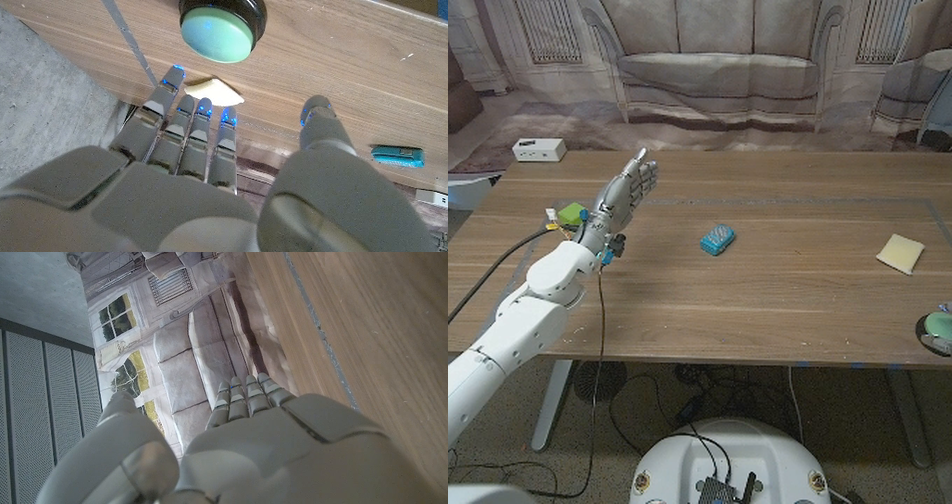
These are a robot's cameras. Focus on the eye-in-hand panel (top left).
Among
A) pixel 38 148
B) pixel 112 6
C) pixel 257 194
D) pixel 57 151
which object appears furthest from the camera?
pixel 257 194

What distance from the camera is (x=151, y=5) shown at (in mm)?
222

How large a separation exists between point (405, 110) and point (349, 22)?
202mm

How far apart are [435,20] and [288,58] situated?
120 mm

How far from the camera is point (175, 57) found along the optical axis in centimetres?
32.5

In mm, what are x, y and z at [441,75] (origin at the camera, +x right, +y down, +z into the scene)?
(215, -46, 222)

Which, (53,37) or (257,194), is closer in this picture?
(53,37)

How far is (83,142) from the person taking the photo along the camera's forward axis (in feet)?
2.203

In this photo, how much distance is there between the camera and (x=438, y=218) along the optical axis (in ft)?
3.209

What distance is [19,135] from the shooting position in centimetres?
41.1

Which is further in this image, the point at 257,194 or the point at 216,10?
the point at 257,194

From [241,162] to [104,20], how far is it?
2.194 feet

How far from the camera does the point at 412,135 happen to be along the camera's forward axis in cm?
38.7

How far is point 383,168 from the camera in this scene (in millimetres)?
746

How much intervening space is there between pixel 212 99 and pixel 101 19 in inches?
8.64

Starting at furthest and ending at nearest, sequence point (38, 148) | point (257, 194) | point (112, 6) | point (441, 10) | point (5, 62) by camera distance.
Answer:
point (257, 194) > point (38, 148) > point (5, 62) > point (112, 6) > point (441, 10)

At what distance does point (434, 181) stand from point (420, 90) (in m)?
0.687

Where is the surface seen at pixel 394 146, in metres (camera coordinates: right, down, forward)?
(0.370, 0.042, 0.480)

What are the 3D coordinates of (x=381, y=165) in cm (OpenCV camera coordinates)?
(49.3, 11.5, 68.7)

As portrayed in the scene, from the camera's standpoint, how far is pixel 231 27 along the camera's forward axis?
6.86 inches

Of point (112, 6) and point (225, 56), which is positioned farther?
point (112, 6)

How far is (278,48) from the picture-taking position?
242mm

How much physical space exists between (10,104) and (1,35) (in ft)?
0.395
